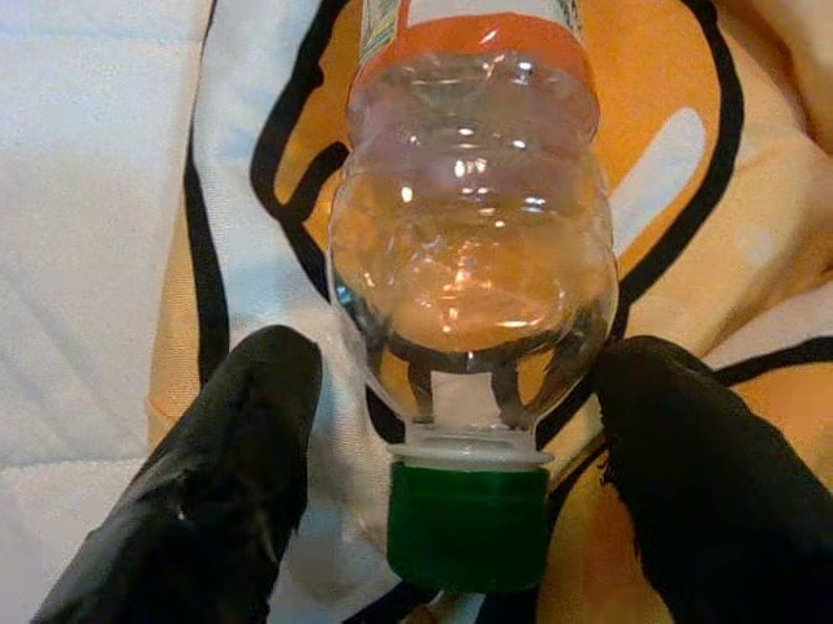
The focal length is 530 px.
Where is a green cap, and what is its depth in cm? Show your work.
Position in the image: (466, 532)
Edge pixels: (388, 524), (548, 533)
Size in the image = √((548 - 388)² + (533 - 524)²) = 160 px
Actual size ≈ 2.7 cm
Depth = focal length × actual size / size in the image = 530 × 2.7 / 160 = 8.9 cm
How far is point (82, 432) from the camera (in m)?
0.121
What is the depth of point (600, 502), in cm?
10.3
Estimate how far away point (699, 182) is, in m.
0.124
